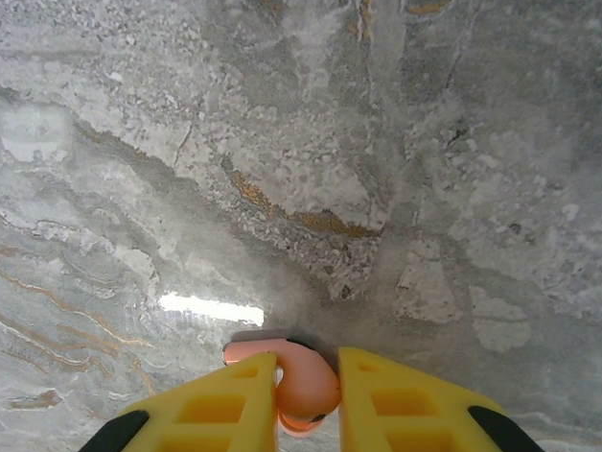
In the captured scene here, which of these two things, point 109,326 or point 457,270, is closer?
point 457,270

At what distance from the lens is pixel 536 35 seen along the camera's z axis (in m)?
0.067

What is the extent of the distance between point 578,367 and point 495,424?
3.7 centimetres

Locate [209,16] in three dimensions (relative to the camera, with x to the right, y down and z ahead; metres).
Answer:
(-0.020, -0.045, 0.080)

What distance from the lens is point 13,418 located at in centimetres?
13.4

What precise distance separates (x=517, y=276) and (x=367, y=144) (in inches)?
1.66

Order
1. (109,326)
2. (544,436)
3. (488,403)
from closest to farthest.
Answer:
(488,403), (544,436), (109,326)

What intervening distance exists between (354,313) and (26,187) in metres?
0.097

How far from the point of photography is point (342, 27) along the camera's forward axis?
0.243ft

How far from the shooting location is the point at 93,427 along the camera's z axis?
12.5 centimetres

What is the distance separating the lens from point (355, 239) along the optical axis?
0.085 metres

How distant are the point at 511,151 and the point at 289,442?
9.4 cm

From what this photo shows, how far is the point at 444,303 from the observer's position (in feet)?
0.275

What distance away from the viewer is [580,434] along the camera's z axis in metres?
0.084

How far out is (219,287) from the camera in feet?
0.320

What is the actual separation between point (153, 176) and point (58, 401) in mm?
91

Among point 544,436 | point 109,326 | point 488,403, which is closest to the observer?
point 488,403

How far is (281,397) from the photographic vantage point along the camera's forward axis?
0.086 metres

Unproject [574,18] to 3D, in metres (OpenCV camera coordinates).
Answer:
(0.048, -0.036, 0.065)

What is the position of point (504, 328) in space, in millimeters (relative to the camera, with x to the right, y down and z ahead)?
(45, 23, 82)

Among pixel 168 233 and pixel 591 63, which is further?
pixel 168 233

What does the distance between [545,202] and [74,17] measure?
4.41 inches

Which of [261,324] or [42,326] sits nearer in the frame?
[261,324]
